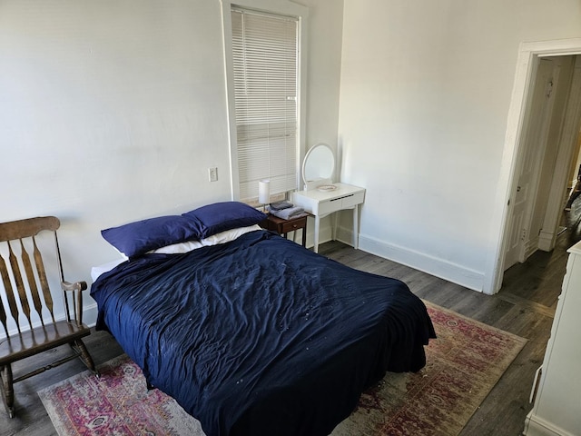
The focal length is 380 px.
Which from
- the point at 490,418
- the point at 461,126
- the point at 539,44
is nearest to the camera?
the point at 490,418

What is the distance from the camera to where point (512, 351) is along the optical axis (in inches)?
106

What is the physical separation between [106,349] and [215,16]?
2690 mm

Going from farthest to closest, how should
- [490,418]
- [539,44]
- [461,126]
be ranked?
[461,126]
[539,44]
[490,418]

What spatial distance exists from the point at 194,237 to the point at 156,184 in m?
0.57

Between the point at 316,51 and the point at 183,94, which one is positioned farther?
the point at 316,51

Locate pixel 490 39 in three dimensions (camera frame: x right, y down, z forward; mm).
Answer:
(1599, -1425, 3072)

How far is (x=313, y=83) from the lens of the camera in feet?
13.2

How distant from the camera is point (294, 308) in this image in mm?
2191

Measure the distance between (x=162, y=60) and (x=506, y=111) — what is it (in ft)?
8.96

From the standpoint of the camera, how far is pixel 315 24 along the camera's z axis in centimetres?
387

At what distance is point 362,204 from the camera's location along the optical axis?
4.38 meters

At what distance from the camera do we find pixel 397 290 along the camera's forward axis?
2346mm

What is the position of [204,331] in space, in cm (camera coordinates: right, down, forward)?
(-45, 59, 200)

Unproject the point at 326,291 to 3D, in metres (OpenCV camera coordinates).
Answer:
(0.22, 0.45, 2.36)

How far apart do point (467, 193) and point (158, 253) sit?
268cm

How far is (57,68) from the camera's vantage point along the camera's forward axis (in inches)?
98.1

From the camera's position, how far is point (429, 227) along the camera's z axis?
12.5 feet

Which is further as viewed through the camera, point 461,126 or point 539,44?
point 461,126

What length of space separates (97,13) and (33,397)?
2.47m

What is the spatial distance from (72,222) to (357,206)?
2825 millimetres

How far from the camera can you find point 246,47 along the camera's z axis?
135 inches

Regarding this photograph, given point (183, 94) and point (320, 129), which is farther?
point (320, 129)
